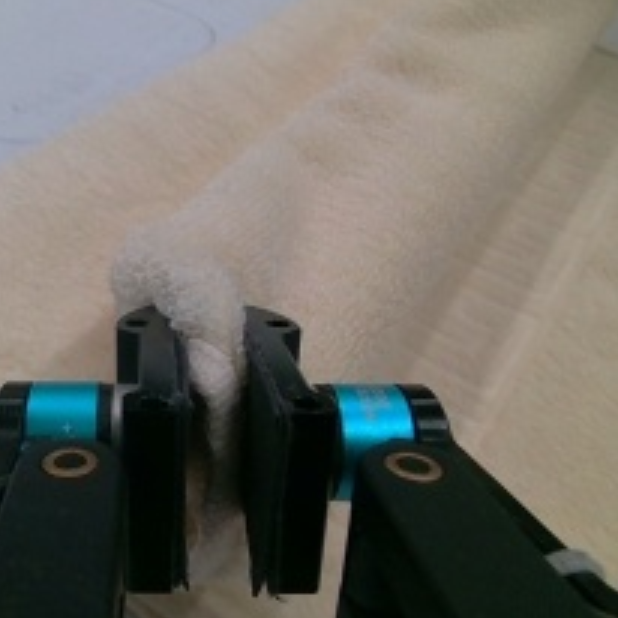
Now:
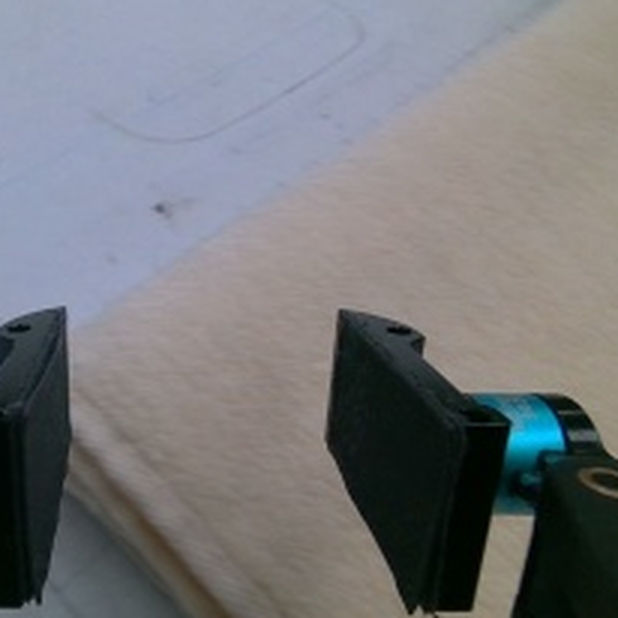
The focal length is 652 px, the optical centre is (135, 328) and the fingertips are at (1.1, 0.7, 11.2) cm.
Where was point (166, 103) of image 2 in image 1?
[30, 110]
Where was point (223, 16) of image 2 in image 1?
[87, 33]
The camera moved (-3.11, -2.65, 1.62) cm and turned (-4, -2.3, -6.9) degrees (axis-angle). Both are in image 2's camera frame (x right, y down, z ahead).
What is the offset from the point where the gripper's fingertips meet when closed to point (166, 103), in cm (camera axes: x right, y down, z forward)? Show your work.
In image 1: (30, 110)
Lens distortion: small
Corrected for the turn = (30, 110) rotated by (4, 2.3, 6.9) degrees = (84, 50)
Shift in x = 84 - 166 = -82 px
Pixels from centre = 84 - 135 = -51 px
Depth = (focal length * move right - pixels from centre * move ahead) / shift = (652 * (-3.11) - (-51) * 1.62) / (-82) = (-2027.72 - (-82.62)) / (-82) = -1945.1 / (-82) = 23.7 cm
Right of the camera = (x - centre x) * depth / focal length = (166 - 135) * 23.7 / 652 = 1.1 cm
Down from the camera = (y - centre y) * depth / focal length = (103 - 328) * 23.7 / 652 = -8.2 cm
From the fingertips = (right, down, depth) - fingertips = (1.1, -8.2, 23.7) - (1.1, 0.7, 11.2) = (0.0, -8.9, 12.5) cm
Between the fingers? no
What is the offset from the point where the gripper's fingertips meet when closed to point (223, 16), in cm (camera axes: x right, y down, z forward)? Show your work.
In image 1: (87, 33)
Lens distortion: small
Corrected for the turn = (87, 33) rotated by (4, 2.3, 6.9) degrees = (152, -25)
Shift in x = 152 - 223 = -71 px
Pixels from centre = 152 - 135 = 17 px
Depth = (focal length * move right - pixels from centre * move ahead) / shift = (652 * (-3.11) - 17 * 1.62) / (-71) = (-2027.72 - 27.54) / (-71) = -2055.26 / (-71) = 28.9 cm
Right of the camera = (x - centre x) * depth / focal length = (223 - 135) * 28.9 / 652 = 3.9 cm
Down from the camera = (y - centre y) * depth / focal length = (16 - 328) * 28.9 / 652 = -13.8 cm
From the fingertips = (right, down, depth) - fingertips = (3.9, -13.8, 28.9) - (1.1, 0.7, 11.2) = (2.8, -14.5, 17.7) cm
Between the fingers? no
